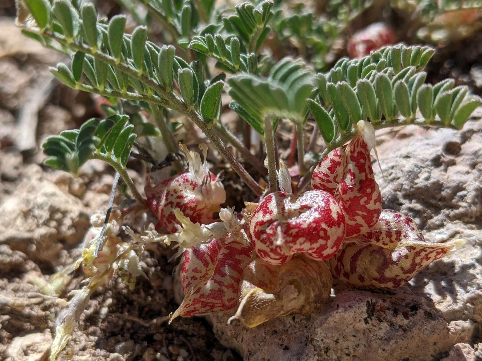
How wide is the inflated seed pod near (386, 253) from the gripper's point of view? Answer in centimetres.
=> 1.2 cm
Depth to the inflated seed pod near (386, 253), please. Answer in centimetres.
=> 10.3 cm
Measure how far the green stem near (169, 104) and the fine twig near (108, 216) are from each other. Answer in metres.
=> 0.023 m
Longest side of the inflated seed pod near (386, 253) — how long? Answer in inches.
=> 0.8 in
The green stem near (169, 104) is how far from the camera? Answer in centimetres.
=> 10.7 cm
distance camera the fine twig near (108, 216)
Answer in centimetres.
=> 11.4 cm
